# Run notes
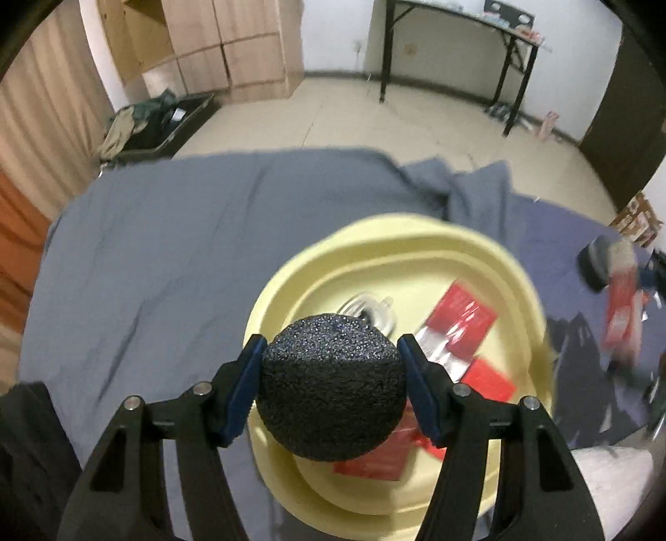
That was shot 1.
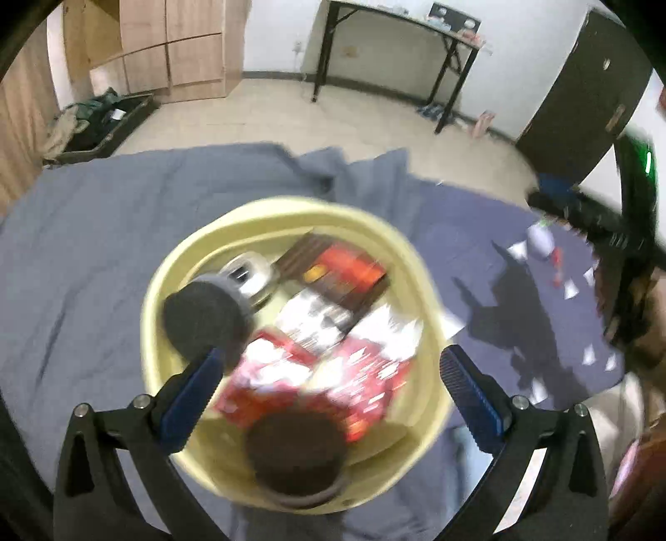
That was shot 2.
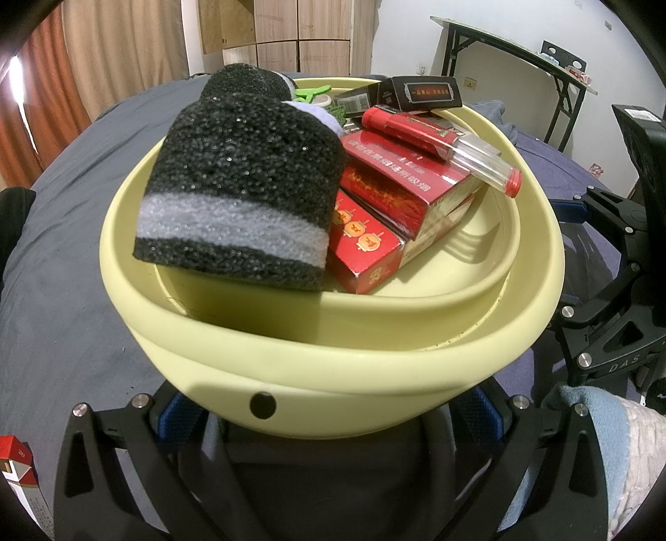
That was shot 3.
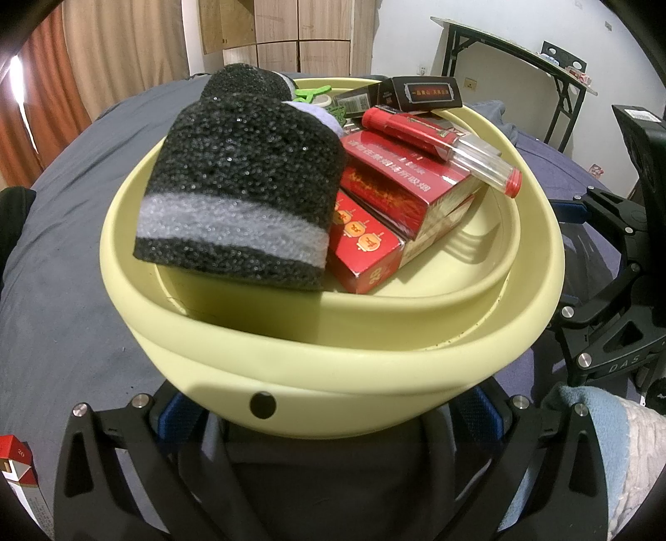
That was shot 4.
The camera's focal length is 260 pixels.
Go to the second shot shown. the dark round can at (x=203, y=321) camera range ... 156 millimetres
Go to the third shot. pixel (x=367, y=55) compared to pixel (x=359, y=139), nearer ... pixel (x=359, y=139)
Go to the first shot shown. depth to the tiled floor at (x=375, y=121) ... 1146 millimetres
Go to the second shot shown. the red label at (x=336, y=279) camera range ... 196 millimetres
